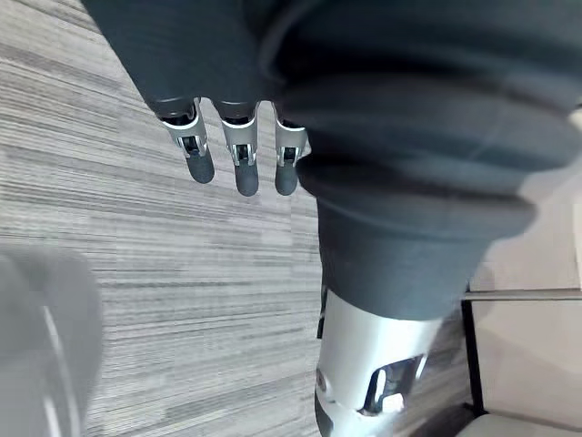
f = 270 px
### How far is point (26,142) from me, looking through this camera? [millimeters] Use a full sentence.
From where the picture was taken, point (26,142) is about 448 millimetres away.

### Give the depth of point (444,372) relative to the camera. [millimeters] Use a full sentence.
Relative to the camera, point (444,372) sits at a depth of 1135 millimetres.

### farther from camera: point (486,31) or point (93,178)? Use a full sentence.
Of point (486,31) and point (93,178), the more distant from the viewpoint is point (93,178).

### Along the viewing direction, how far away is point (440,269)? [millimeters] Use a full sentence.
Measured from the camera, point (440,269) is 67 millimetres away.

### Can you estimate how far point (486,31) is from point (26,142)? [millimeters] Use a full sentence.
The 3D distance between point (26,142) and point (486,31) comes to 634 millimetres.

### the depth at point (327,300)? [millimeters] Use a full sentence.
The estimated depth of point (327,300) from the camera is 83 millimetres.

